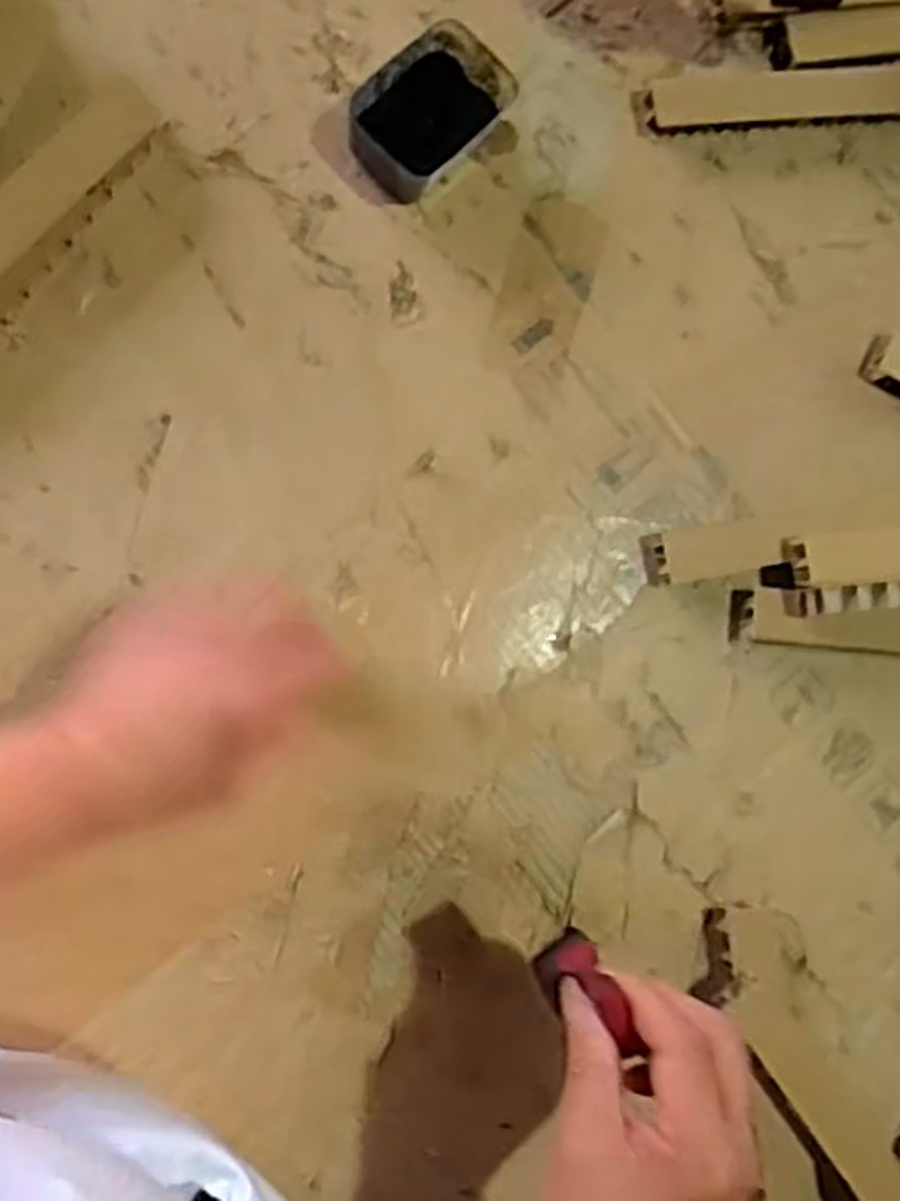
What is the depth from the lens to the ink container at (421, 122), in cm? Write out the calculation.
Edges: (362, 169), (492, 52)
Physical size parallel to the image plane: about 9.3 cm
Size in pixels = sqrt((492 - 362)^2 + (169 - 52)^2) = 175 px
Focal length: about 1020 px
Depth = focal length * physical size / size in pixels = 1020 * 9.3 / 175 = 54.2 cm
